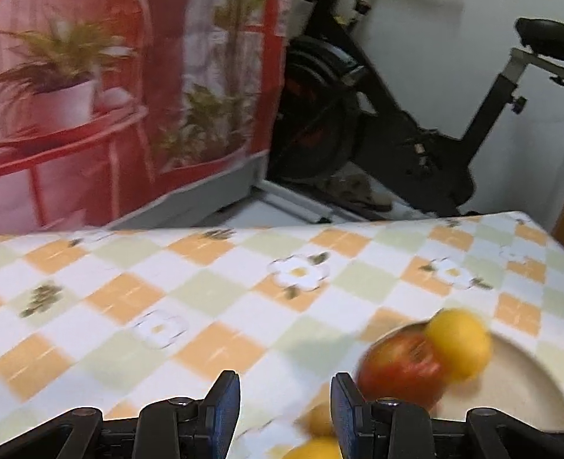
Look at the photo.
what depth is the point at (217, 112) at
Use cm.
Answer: The depth is 112.2 centimeters.
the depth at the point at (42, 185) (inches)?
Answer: It's roughly 29.8 inches from the lens.
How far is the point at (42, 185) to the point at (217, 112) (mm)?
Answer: Close to 515 millimeters.
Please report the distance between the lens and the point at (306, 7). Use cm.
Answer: Its depth is about 125.4 centimeters.
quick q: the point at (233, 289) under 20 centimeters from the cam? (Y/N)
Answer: N
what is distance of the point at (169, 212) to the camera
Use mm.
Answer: 1130 millimeters from the camera.
